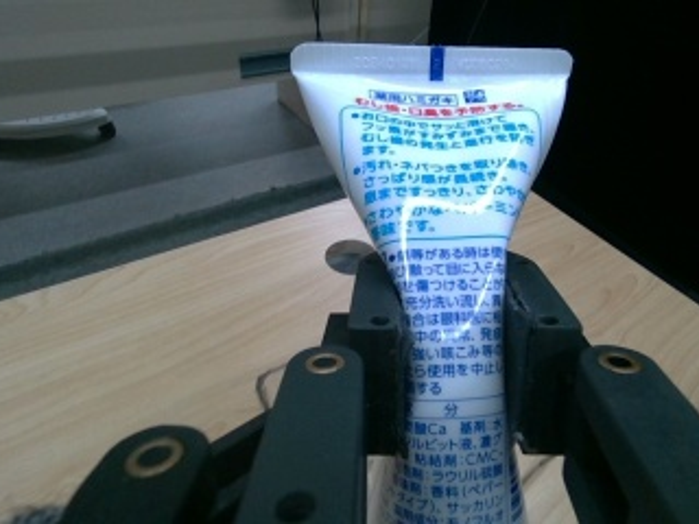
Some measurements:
From the camera, how far is the white toothpaste tube at (444,219) in centimeters?
Answer:
~9.0 cm
From the camera, how far is point (309,365) in centimeters?
Answer:
~7.1 cm
From the camera, how far is point (396,171) in centimeters?
Answer:
~9.3 cm
From the camera, how far is point (424,339) in centimeters?
Answer:
~8.7 cm
From the camera, how far is point (5,260) in centimeters?
Answer:
~120.8 cm
From the camera, how far is point (529,376) in centimeters?
Answer:
~7.7 cm
